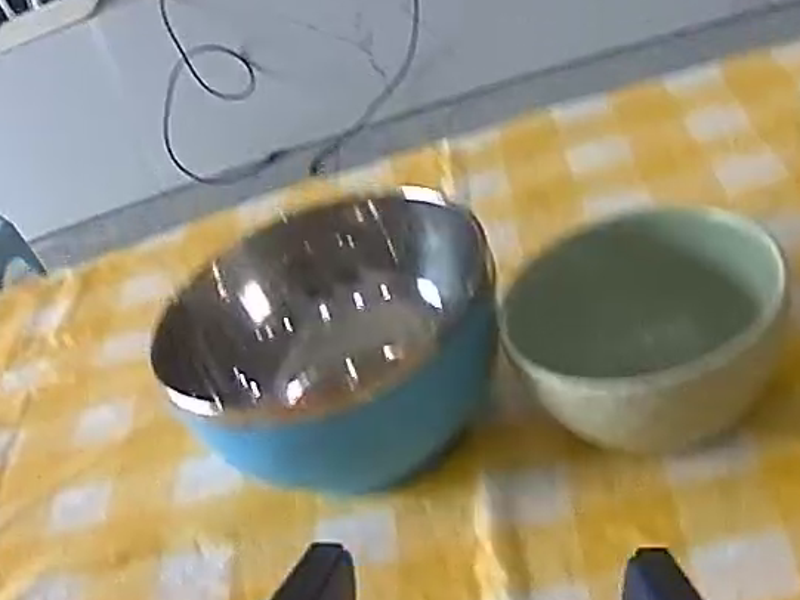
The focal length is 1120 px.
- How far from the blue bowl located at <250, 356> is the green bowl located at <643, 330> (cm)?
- About 14.3 centimetres.
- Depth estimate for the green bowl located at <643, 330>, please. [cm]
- About 39.1 centimetres.
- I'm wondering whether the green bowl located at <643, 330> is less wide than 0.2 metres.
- Yes.
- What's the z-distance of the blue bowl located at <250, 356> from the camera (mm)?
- About 403 millimetres.
